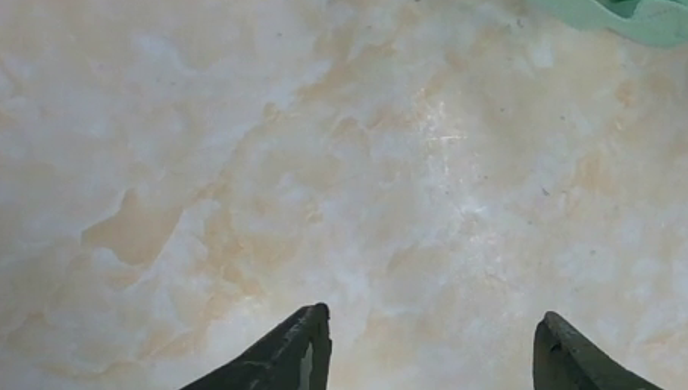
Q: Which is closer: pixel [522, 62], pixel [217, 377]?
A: Pixel [217, 377]
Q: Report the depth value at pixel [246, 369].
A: 105 mm
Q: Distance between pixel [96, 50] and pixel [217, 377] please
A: 224 mm
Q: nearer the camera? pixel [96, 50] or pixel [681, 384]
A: Pixel [96, 50]
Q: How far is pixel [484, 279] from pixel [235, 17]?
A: 175 mm
